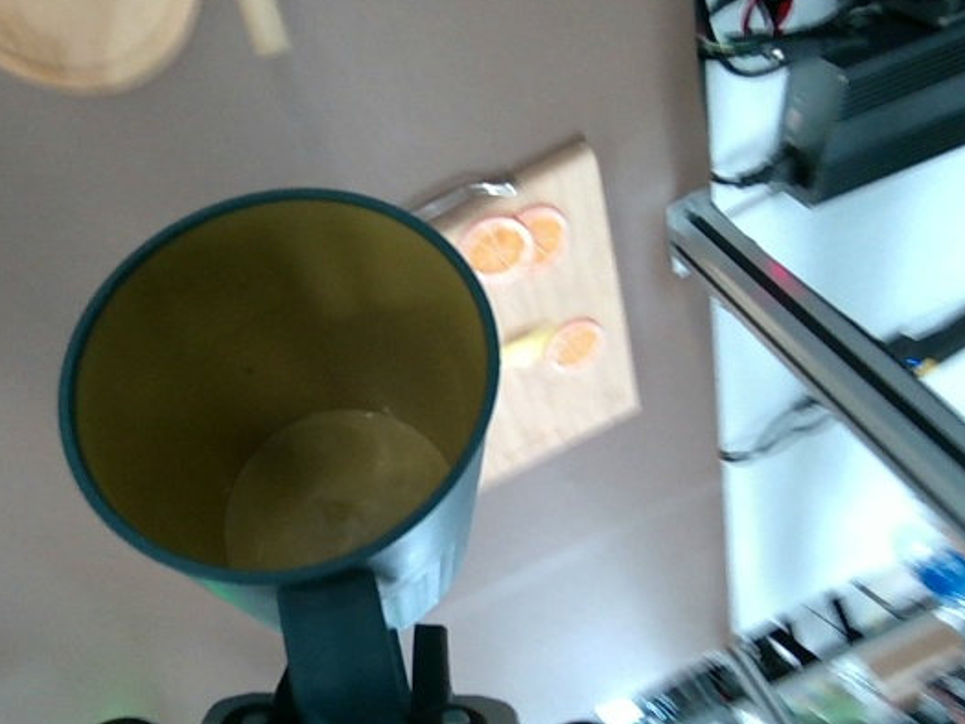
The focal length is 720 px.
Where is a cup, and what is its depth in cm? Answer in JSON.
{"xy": [277, 391], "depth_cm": 19.3}
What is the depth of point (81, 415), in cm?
13.3
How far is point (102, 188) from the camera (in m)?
0.44
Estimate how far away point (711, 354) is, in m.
0.78
